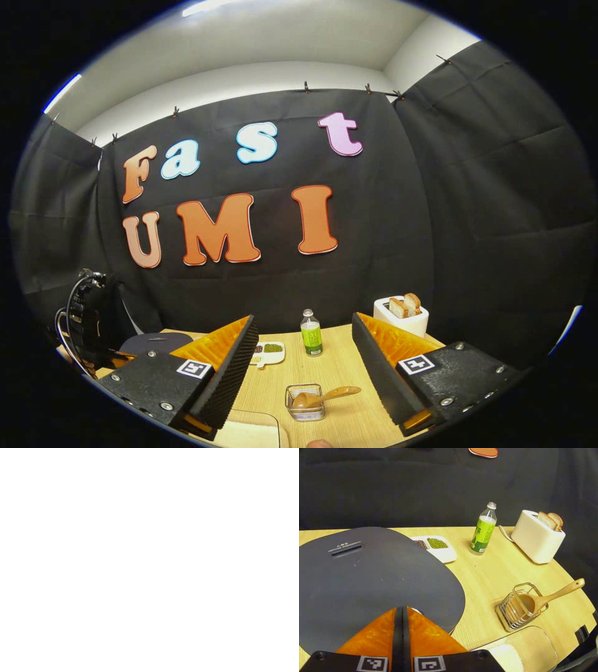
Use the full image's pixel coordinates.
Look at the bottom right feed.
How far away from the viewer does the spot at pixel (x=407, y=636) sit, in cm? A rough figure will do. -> 10
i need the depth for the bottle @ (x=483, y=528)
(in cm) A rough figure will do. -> 56
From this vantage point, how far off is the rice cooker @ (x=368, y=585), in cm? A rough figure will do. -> 16
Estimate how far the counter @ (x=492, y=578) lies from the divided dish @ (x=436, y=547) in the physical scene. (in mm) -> 241
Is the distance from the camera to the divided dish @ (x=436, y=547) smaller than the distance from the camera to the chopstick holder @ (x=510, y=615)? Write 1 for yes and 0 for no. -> 0
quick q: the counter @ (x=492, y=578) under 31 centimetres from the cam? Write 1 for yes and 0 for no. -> 0
